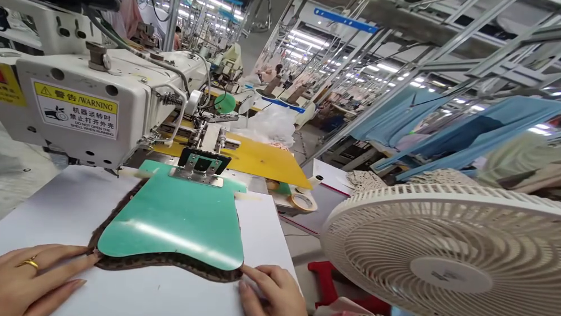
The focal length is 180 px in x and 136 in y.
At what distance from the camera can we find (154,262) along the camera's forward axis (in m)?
0.195

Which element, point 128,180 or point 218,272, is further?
point 128,180

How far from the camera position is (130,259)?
17.9cm

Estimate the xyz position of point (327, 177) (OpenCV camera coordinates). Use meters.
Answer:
(0.300, 0.183, 1.409)

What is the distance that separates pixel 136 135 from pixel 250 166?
16.24 inches

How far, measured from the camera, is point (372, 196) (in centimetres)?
38.7

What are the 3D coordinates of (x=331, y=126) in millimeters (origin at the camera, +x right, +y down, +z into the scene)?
(1272, -1107, 5742)

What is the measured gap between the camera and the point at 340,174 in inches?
61.97

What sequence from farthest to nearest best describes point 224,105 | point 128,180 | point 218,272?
1. point 224,105
2. point 128,180
3. point 218,272

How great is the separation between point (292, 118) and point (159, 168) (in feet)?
2.626

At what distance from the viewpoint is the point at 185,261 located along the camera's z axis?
0.222m

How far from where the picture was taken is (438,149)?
2.168m

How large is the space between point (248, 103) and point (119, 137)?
2.382ft

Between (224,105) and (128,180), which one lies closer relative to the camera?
(128,180)

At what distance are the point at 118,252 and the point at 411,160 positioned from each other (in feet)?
7.957

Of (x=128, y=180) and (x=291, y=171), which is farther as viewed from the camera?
(x=291, y=171)

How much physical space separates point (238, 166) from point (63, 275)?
0.463 meters

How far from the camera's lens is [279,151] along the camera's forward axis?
82.3cm

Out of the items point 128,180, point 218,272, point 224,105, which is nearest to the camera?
point 218,272

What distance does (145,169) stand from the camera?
0.961 ft

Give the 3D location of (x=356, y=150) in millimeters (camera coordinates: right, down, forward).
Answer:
(1406, -163, 4291)

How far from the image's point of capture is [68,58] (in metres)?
0.130

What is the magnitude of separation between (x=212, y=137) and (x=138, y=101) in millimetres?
275
